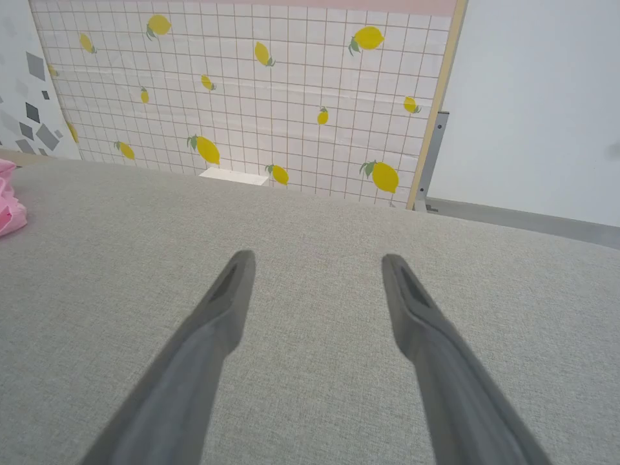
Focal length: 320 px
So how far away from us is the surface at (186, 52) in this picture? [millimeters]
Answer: 901
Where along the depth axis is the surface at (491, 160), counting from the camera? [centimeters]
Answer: 104.0
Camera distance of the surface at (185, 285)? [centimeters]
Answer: 30.5
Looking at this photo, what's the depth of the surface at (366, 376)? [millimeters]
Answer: 242
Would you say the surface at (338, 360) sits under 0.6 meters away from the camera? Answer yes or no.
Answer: yes
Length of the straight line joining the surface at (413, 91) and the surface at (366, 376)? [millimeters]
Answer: 779
